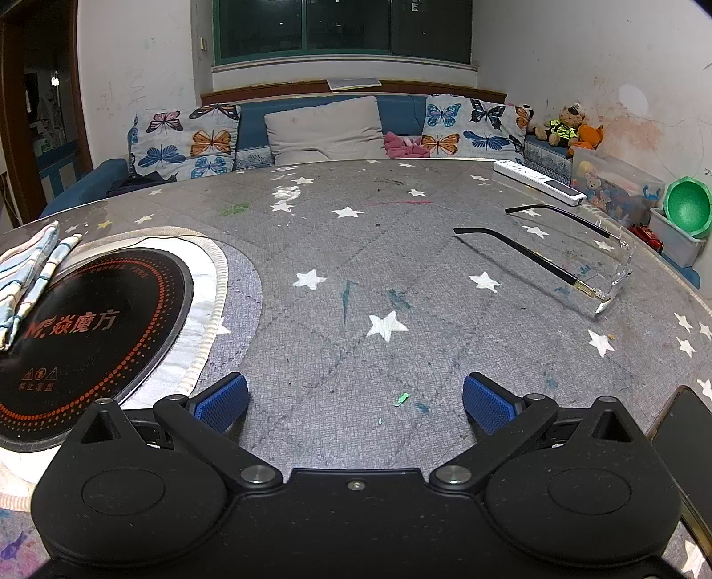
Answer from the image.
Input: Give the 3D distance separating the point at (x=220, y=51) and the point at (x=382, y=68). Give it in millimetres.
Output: About 1242 millimetres
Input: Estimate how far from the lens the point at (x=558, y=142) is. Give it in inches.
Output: About 56 inches
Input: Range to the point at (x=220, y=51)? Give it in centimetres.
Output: About 183 centimetres
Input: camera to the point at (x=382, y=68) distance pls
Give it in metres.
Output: About 2.03 metres
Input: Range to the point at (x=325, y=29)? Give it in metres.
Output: About 1.93 metres
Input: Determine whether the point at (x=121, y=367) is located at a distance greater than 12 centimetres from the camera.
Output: Yes
